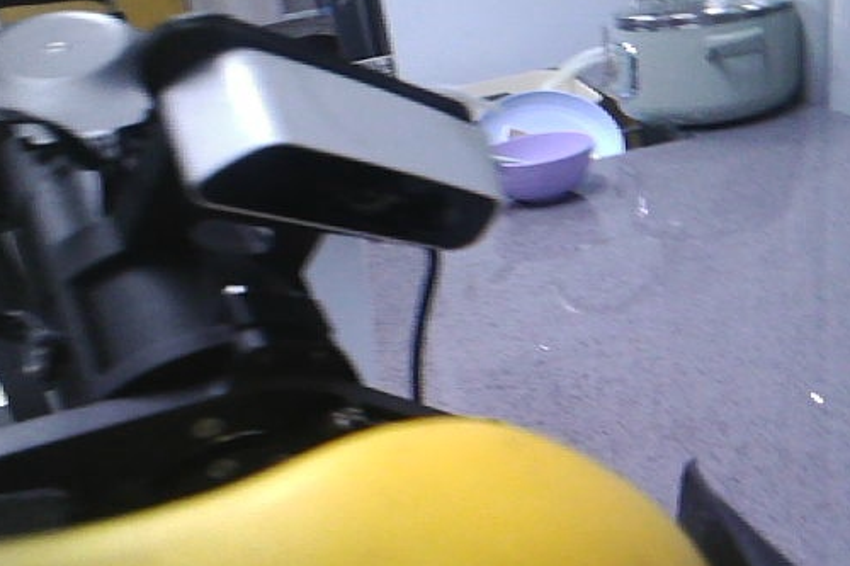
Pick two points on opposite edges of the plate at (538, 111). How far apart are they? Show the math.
True size ≈ 18.8 cm
Edges: (488, 112), (619, 129)
Size in pixels = √((619 - 488)² + (129 - 112)²) = 132 px
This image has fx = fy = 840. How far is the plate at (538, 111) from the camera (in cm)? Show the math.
Distance from the camera = focal length × true size / size in pixels = 840 × 18.8 / 132 = 119.6 cm
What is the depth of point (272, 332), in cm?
17.8
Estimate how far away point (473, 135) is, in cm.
18.8
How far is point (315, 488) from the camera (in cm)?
7.4
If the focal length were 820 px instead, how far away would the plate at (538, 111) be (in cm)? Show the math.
Distance from the camera = focal length × true size / size in pixels = 820 × 18.8 / 132 = 116.8 cm
